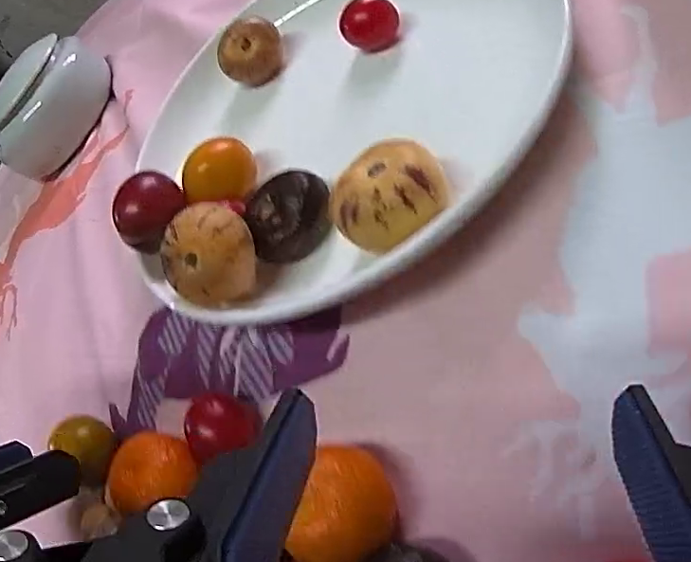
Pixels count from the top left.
- Given the spot at pixel x=7, y=292 and the spot at pixel x=40, y=333, return the one closer to the camera. Tell me briefly.
- Should be the spot at pixel x=40, y=333.
- Given the spot at pixel x=608, y=2 and the spot at pixel x=586, y=549, return the one closer to the camera. Tell me briefly.
- Should be the spot at pixel x=586, y=549.
- Given the spot at pixel x=351, y=379 and the spot at pixel x=318, y=470, return the one closer to the camera. Tell me briefly.
- Should be the spot at pixel x=318, y=470.
- In this picture, how far from the camera is the spot at pixel x=37, y=347? Answer in a sentence.
- I'd estimate 385 mm.
